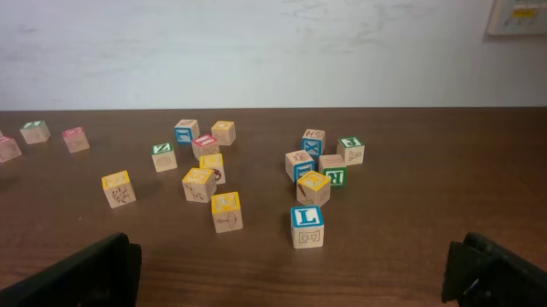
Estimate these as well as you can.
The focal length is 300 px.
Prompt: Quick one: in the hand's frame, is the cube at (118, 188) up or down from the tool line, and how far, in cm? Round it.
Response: Down: 14cm.

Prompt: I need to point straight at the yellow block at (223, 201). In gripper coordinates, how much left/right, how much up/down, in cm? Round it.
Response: Left: 6cm / down: 13cm.

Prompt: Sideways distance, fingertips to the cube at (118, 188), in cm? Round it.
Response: Left: 20cm.

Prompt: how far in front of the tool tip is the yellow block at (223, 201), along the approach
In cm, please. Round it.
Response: ~20cm.

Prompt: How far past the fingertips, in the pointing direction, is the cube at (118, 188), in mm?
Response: ~242mm.

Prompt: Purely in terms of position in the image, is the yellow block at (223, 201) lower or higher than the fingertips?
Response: Higher.

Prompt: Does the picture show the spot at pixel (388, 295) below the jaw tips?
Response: Yes.

